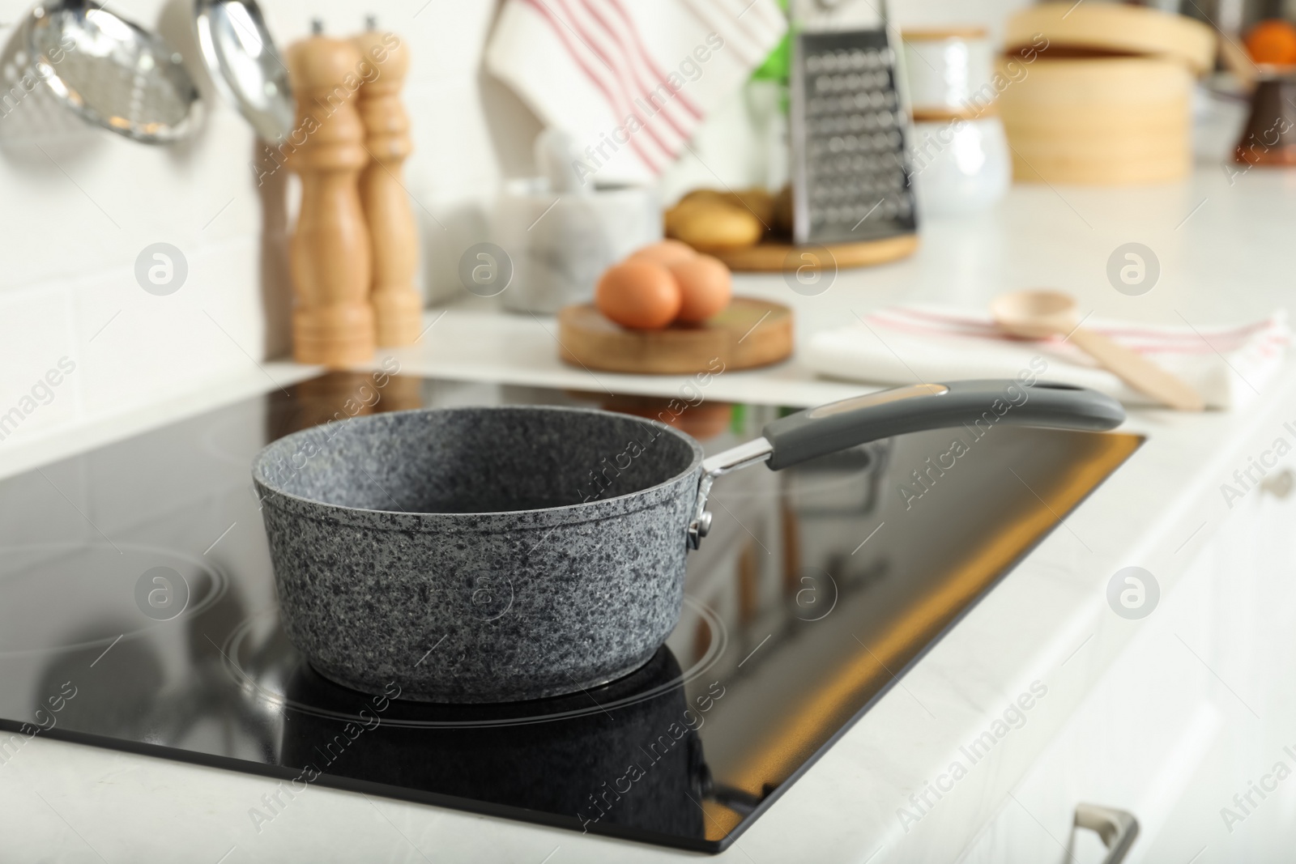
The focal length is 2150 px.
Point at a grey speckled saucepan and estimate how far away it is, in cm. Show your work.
Pixel: (538, 530)
Opposite edges: (279, 595), (1108, 401)
Span in the image = √((1108 - 279)² + (595 - 401)²) = 851 px
Actual span ≈ 31.4 cm
Depth = focal length × actual span / span in the image = 2150 × 31.4 / 851 = 79.3 cm
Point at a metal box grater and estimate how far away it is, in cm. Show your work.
Pixel: (848, 138)
Opposite edges: (842, 30), (855, 240)
Span in the image = √((855 - 842)² + (240 - 30)²) = 210 px
Actual span ≈ 15.9 cm
Depth = focal length × actual span / span in the image = 2150 × 15.9 / 210 = 162.8 cm
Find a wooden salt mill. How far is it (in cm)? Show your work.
Pixel: (330, 209)
Opposite edges: (317, 22), (334, 367)
Span in the image = √((334 - 317)² + (367 - 22)²) = 345 px
Actual span ≈ 20.3 cm
Depth = focal length × actual span / span in the image = 2150 × 20.3 / 345 = 126.5 cm
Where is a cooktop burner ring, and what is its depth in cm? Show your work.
Pixel: (531, 719)
Opposite edges: (240, 688), (722, 653)
Span in the image = √((722 - 240)² + (688 - 653)²) = 483 px
Actual span ≈ 19.0 cm
Depth = focal length × actual span / span in the image = 2150 × 19.0 / 483 = 84.6 cm
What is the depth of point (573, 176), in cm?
142.1
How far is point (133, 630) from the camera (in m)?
0.871
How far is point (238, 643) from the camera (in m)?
0.857
